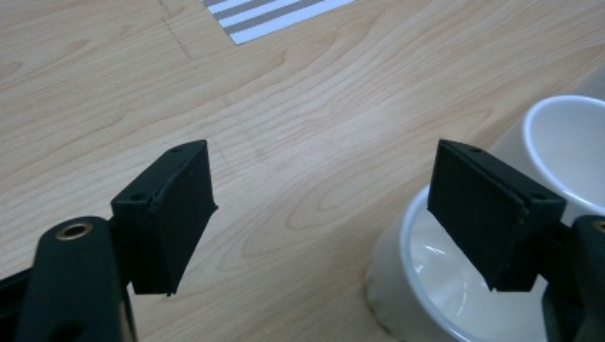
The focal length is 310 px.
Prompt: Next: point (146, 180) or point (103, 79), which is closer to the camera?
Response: Point (146, 180).

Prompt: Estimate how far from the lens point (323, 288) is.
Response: 166 millimeters.

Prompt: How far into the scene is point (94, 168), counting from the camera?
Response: 197 millimeters.

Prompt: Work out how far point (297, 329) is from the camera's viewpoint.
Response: 156 millimeters.

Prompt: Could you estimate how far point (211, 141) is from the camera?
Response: 209 millimeters.

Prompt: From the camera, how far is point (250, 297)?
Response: 163 millimeters.

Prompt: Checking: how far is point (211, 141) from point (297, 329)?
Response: 127 millimeters.

